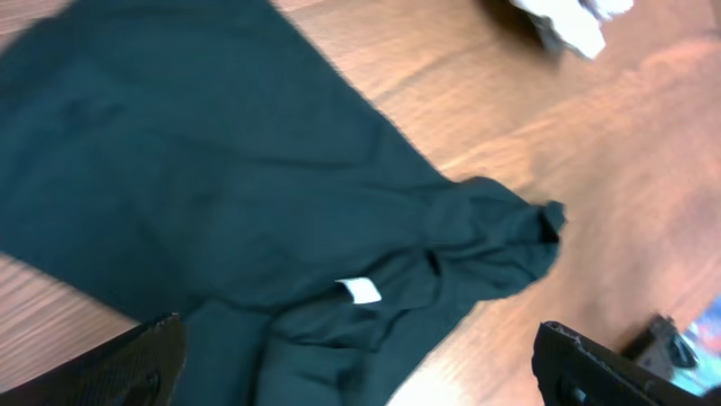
Q1. Can you tell me the distance from the gripper's fingers to the black cloth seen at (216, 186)? Answer in a sentence.
A1. Distance from the claw tips to the black cloth is estimated at 281 mm.

Q2. How far ahead of the fingertips, along the approach axis, is the small white label? Answer in a sentence.
A2. Depth-wise, along the approach, the small white label lies in front of the fingers by 210 mm.

